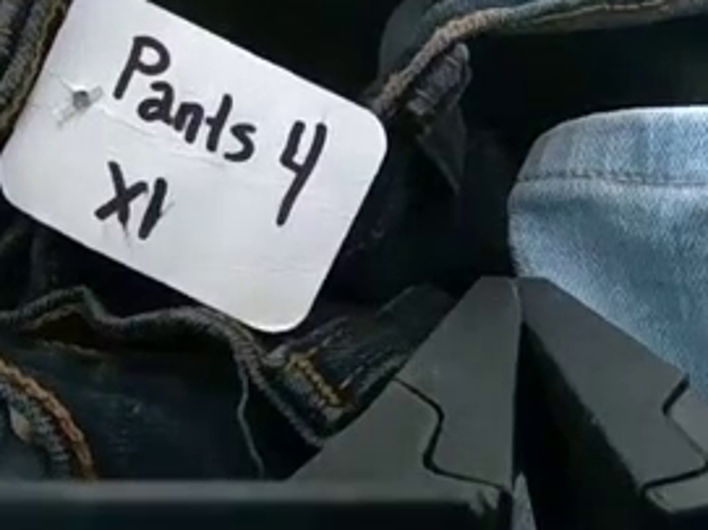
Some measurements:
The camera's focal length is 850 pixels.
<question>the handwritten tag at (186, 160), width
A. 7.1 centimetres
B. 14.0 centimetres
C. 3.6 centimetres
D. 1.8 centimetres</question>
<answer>C</answer>
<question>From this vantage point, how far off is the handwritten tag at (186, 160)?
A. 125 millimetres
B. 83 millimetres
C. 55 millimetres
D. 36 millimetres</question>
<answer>A</answer>
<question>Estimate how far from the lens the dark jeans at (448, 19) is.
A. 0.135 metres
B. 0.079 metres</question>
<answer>A</answer>
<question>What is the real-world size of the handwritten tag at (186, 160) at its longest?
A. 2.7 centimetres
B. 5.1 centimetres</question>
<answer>B</answer>
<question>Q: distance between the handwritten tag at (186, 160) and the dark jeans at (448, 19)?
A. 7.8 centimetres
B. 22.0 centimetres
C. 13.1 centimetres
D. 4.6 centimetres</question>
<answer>D</answer>
